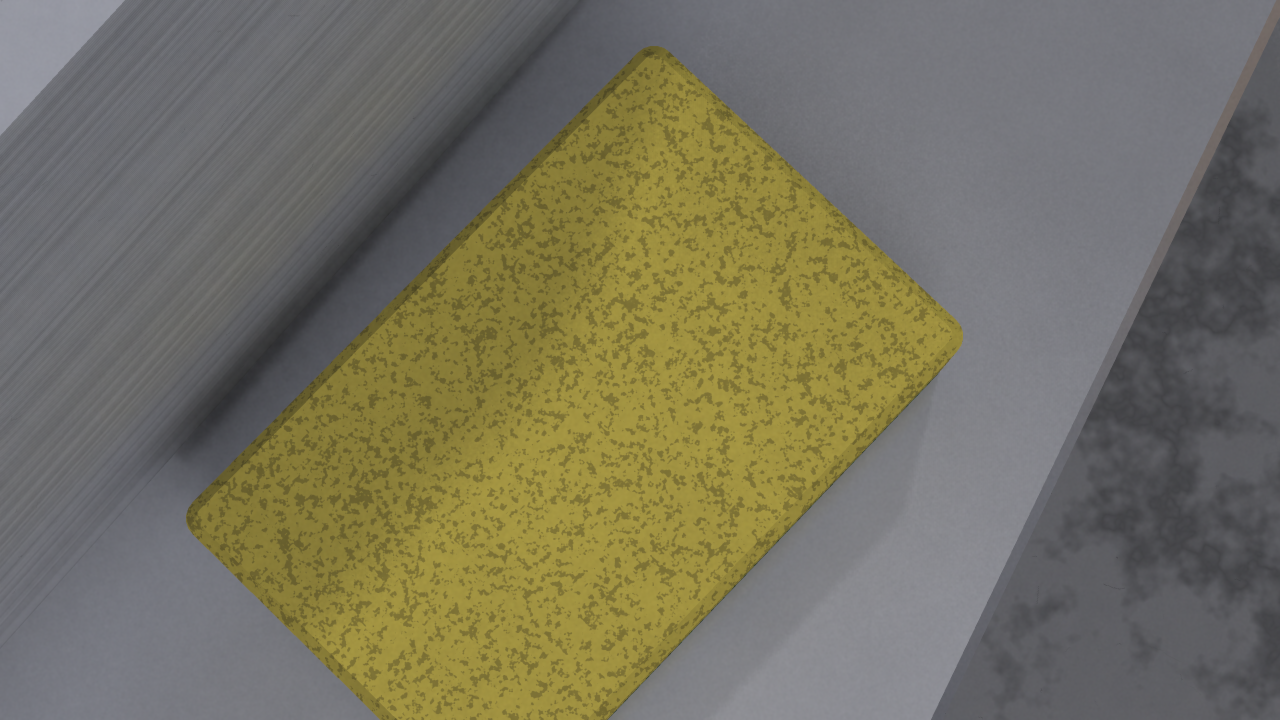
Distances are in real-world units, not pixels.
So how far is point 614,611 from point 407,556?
1.3 in

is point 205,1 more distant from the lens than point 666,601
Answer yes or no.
No

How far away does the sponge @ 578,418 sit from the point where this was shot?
15.5 in

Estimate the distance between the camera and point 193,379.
15.7 in

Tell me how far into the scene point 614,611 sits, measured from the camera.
15.3 in

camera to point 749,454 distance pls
15.5 in

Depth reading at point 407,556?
15.4 in

